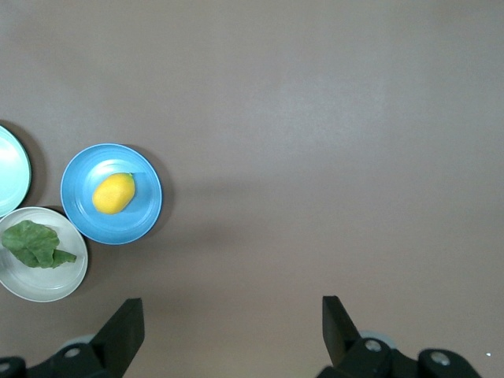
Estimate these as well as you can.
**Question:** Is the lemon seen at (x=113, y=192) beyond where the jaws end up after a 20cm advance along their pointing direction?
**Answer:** yes

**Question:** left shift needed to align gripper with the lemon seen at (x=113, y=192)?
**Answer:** yes

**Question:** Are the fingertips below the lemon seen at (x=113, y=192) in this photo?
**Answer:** yes

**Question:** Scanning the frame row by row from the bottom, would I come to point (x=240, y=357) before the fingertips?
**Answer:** yes

